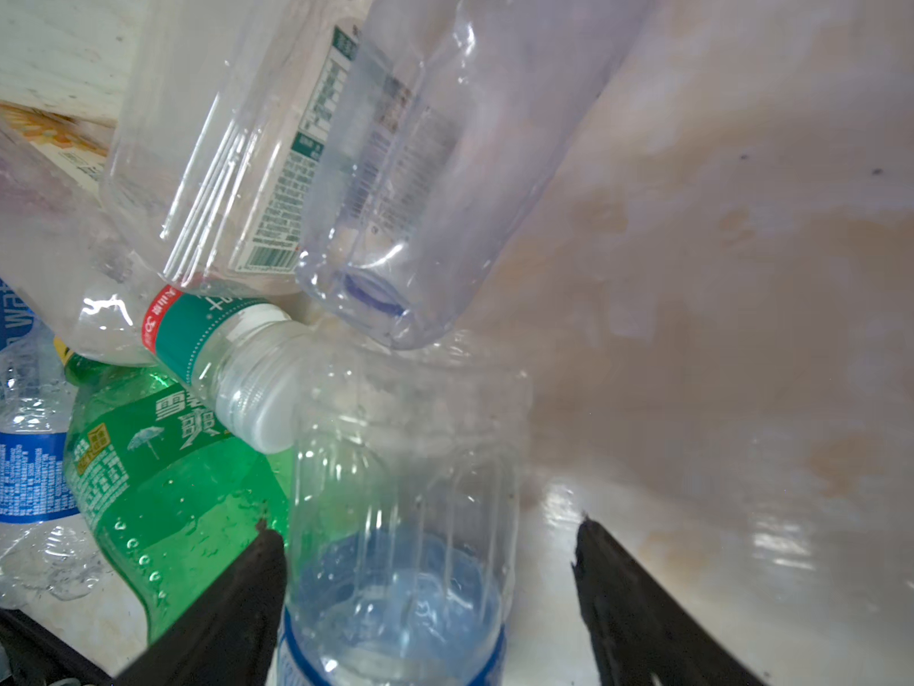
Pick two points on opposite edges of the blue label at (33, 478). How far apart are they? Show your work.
Physical size ≈ 4.2 cm
Edges: (33, 434), (33, 522)
Size in the image = 522 - 434 = 88 px
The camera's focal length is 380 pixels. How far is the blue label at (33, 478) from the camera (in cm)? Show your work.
Depth = focal length · physical size / size in the image = 380 · 4.2 / 88 = 18.1 cm
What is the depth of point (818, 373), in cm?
9.5
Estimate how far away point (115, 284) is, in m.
0.144
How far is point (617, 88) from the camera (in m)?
0.109
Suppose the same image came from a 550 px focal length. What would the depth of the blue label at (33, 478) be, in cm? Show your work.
Depth = focal length · physical size / size in the image = 550 · 4.2 / 88 = 26.2 cm
